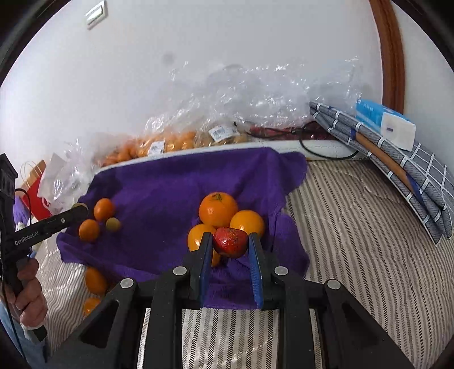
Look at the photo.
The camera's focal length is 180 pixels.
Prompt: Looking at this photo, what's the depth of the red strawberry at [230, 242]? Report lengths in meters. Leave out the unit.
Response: 0.109

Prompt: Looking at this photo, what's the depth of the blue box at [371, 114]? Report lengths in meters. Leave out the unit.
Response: 0.230

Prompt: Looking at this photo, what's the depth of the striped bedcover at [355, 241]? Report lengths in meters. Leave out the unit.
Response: 0.149

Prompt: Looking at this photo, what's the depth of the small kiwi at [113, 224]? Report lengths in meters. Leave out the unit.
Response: 0.208

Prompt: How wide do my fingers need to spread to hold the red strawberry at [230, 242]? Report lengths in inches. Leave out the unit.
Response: 0.9

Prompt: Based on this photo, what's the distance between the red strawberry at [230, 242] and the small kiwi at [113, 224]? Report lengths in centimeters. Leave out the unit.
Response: 19.6

